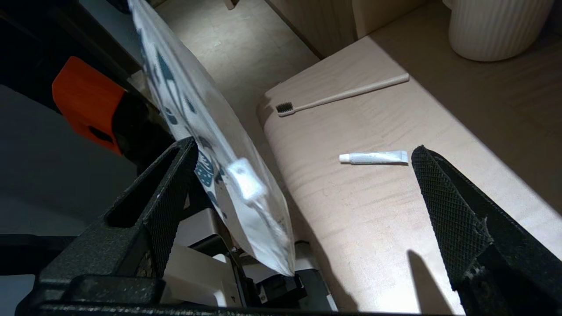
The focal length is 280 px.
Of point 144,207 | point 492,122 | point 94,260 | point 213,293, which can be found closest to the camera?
point 94,260

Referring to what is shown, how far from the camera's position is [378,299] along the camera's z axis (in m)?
0.263

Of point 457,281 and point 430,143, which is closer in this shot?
point 457,281

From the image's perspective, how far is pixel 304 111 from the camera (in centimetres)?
40.8

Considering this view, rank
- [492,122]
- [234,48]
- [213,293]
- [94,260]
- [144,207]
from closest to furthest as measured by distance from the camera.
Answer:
[94,260]
[144,207]
[492,122]
[213,293]
[234,48]

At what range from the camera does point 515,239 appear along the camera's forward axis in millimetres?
72

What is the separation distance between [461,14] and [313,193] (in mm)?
271

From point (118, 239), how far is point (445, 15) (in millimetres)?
489

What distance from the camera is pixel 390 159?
31.7 centimetres

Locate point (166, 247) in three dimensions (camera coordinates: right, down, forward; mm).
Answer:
(-37, 29, 92)

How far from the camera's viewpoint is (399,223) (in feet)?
0.949

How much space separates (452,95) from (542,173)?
12.2 centimetres

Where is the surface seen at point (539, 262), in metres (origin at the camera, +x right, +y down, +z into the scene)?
(0.061, 0.024, 0.067)

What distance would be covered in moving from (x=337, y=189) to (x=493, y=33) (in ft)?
0.803

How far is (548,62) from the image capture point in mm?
321

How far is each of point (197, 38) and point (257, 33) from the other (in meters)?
0.602

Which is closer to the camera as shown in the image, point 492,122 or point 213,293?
point 492,122

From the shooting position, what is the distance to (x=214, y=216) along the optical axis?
0.497 m

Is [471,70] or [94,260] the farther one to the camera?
[471,70]

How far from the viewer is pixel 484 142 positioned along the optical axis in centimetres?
30.0

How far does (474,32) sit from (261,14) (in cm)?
193.6

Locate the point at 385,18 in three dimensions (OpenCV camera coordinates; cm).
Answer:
(15.6, -21.2, 42.6)

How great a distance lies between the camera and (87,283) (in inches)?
2.39
